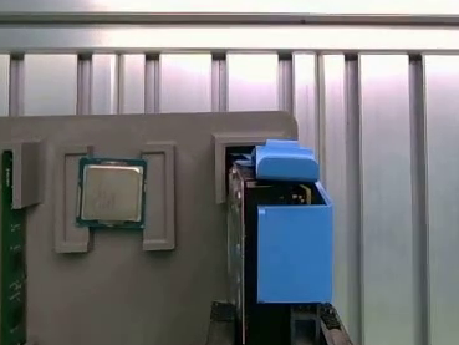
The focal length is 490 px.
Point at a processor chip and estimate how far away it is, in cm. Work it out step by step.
Location: (110, 182)
Opposite edges: (110, 225), (112, 159)
Size in pixels = √((112 - 110)² + (225 - 159)²) = 66 px
Physical size ≈ 3.5 cm
Distance from the camera = focal length × physical size / size in pixels = 490 × 3.5 / 66 = 26.0 cm
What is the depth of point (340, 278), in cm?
28.5
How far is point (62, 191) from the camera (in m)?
0.266
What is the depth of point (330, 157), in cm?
29.0
